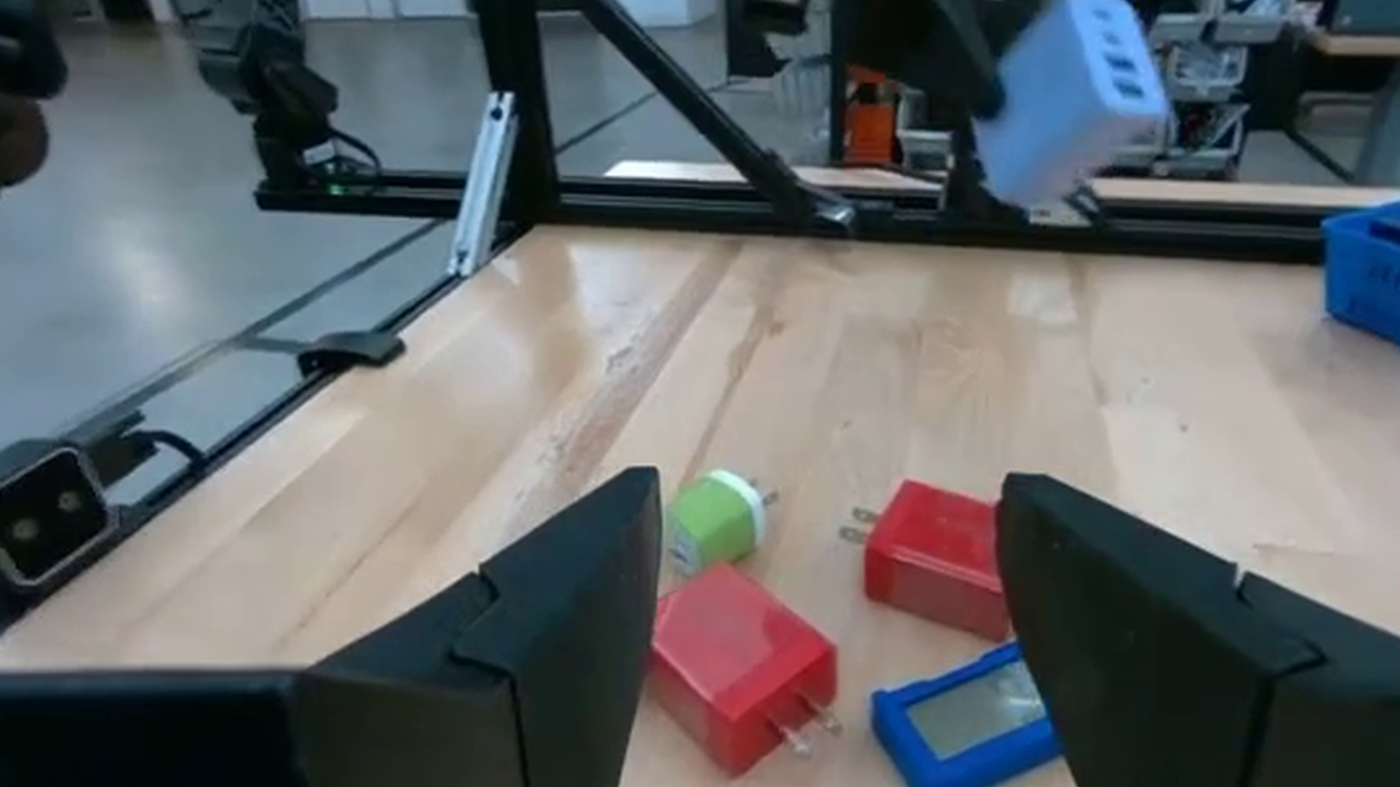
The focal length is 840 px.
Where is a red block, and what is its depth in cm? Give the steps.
Pixel: (743, 674)
Endpoints: (671, 596), (794, 725)
Size in the image = √((794 − 671)² + (725 − 596)²) = 178 px
Actual size ≈ 5.8 cm
Depth = focal length × actual size ÷ size in the image = 840 × 5.8 ÷ 178 = 27.4 cm
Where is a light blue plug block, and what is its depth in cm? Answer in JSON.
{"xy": [1077, 68], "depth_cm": 25.4}
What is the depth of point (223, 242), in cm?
306.7
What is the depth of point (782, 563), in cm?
33.5
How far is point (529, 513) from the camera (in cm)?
36.9
